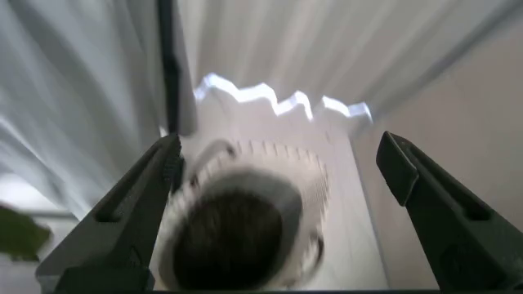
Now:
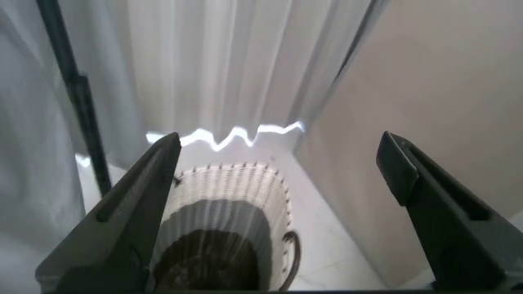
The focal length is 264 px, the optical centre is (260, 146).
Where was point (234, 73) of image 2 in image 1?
[317, 43]
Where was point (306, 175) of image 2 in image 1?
[355, 163]
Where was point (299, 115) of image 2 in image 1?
[370, 101]
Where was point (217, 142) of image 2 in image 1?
[278, 102]
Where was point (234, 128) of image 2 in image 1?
[298, 92]
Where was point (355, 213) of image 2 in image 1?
[389, 219]
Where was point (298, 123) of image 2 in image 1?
[366, 107]
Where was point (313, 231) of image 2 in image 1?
[342, 220]
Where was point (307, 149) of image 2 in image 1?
[366, 139]
